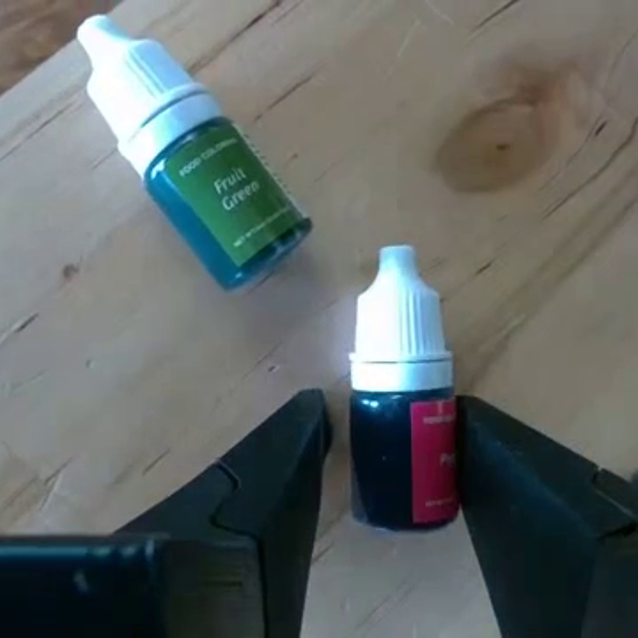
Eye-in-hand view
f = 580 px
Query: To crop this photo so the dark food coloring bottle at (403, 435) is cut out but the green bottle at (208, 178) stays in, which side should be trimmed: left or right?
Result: right
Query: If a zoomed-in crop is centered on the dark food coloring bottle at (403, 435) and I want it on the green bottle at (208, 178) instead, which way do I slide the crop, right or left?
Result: left
